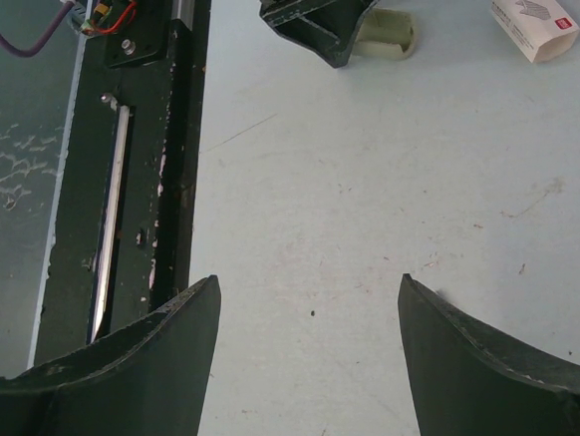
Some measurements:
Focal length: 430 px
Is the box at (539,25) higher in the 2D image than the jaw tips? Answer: Yes.
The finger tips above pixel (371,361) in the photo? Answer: Yes.
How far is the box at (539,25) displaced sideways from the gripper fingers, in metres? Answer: Maybe 0.146 m to the right.
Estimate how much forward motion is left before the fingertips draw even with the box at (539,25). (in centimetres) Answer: 19.3 cm ahead.
